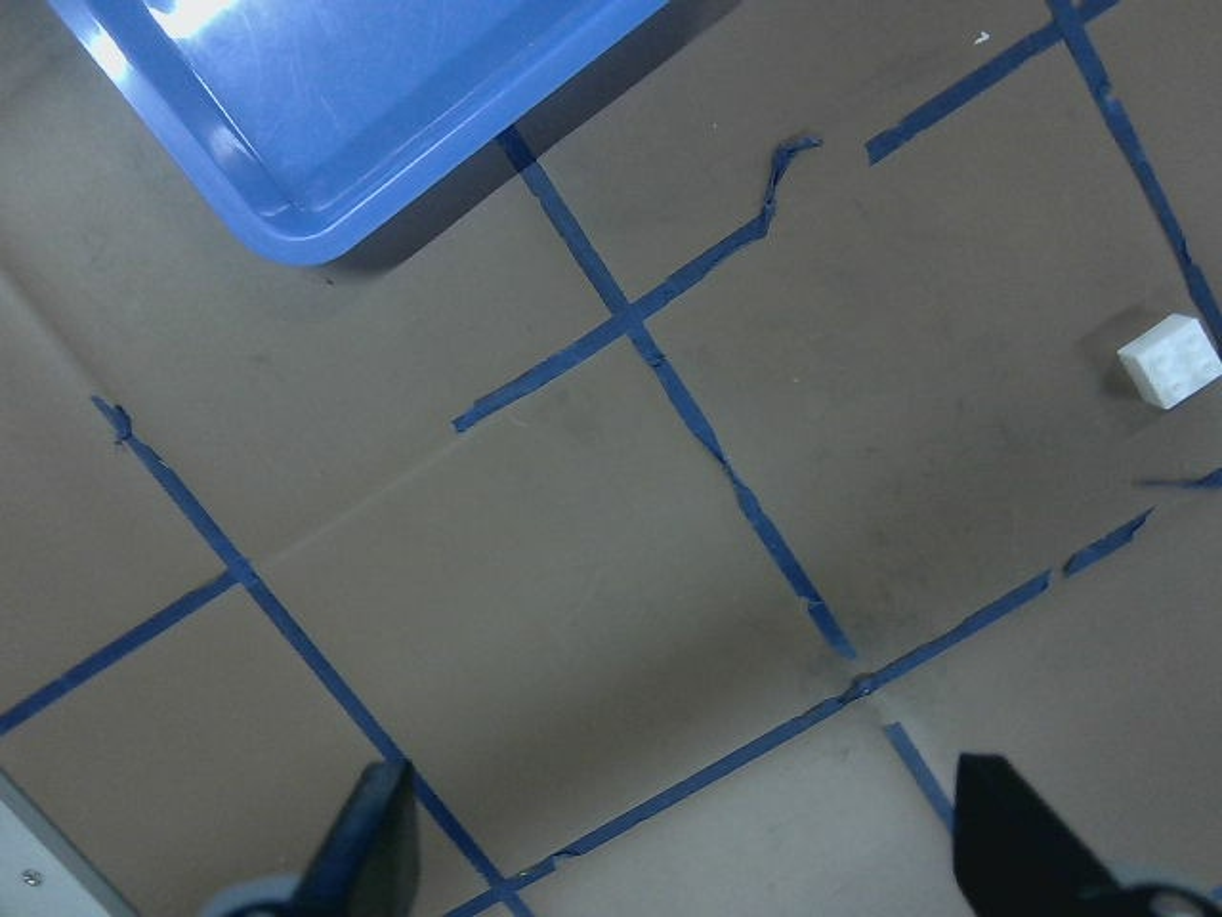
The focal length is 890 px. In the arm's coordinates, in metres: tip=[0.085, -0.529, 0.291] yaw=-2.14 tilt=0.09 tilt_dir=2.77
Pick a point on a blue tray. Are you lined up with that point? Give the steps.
Blue tray: pixel (312, 115)
Going straight down, the gripper lands at: (628, 456)
Error right in the image ~ -0.143 m
Error up in the image ~ 0.165 m
Image right, in the arm's axes = (cos(yaw), sin(yaw)) = (cos(-2.14), sin(-2.14)) = (-0.539, -0.842)
Image up, in the arm's axes = (-sin(yaw), cos(yaw)) = (0.842, -0.539)
Move = error right * image right + error up * image up = -0.143 * (-0.539, -0.842) + 0.165 * (0.842, -0.539) = (0.216, 0.031) m
New position = tip + move = (0.085, -0.529) + (0.216, 0.031) = (0.301, -0.498) m
Length of the move = sqrt(0.216**2 + 0.031**2) = 0.218 m
Lined up (within 0.02 m)? 0.218 >= 0.02, so no
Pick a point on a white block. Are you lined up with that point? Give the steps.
White block: pixel (1173, 362)
Going straight down, the gripper lands at: (628, 456)
Error right in the image ~ 0.257 m
Error up in the image ~ 0.044 m
Image right, in the arm's axes = (cos(yaw), sin(yaw)) = (cos(-2.14), sin(-2.14)) = (-0.539, -0.842)
Image up, in the arm's axes = (-sin(yaw), cos(yaw)) = (0.842, -0.539)
Move = error right * image right + error up * image up = 0.257 * (-0.539, -0.842) + 0.044 * (0.842, -0.539) = (-0.101, -0.240) m
New position = tip + move = (0.085, -0.529) + (-0.101, -0.240) = (-0.016, -0.769) m
Length of the move = sqrt((-0.101)**2 + (-0.240)**2) = 0.260 m
Lined up (within 0.02 m)? 0.260 >= 0.02, so no
